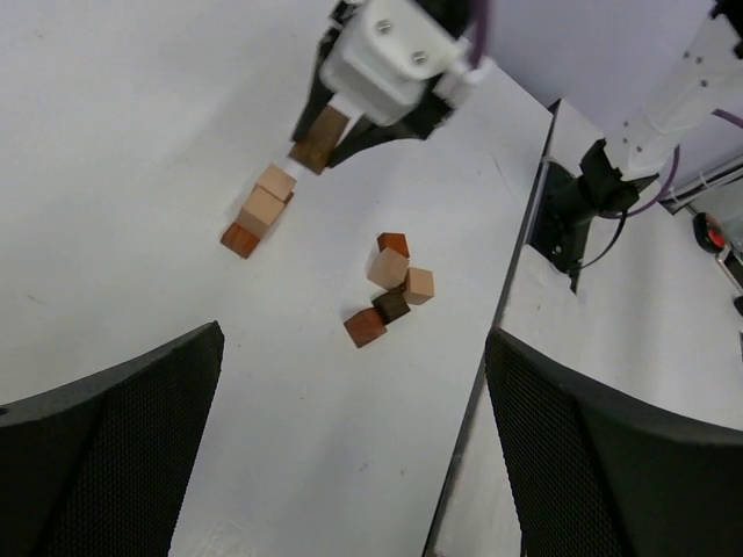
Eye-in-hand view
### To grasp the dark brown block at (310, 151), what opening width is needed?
2.3 cm.

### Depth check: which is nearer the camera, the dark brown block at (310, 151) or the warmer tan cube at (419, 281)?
The dark brown block.

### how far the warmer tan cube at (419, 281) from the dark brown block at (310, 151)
19.4 cm.

